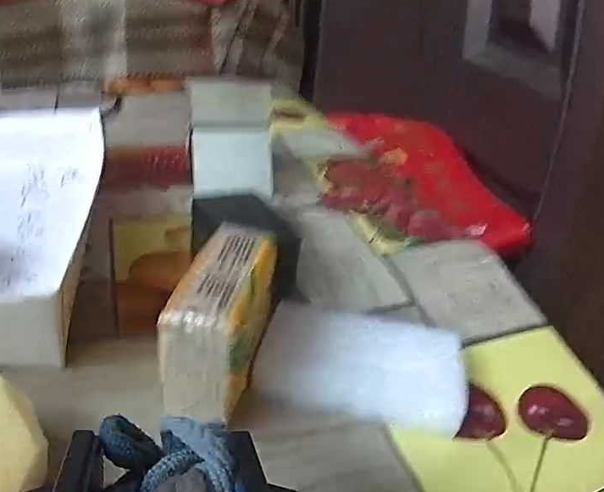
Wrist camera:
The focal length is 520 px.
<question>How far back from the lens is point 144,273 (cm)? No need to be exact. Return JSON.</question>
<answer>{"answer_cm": 28}</answer>
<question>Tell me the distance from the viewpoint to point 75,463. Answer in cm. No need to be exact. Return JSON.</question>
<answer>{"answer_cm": 9}</answer>
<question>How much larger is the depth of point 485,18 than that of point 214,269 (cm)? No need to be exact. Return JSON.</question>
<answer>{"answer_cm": 46}</answer>
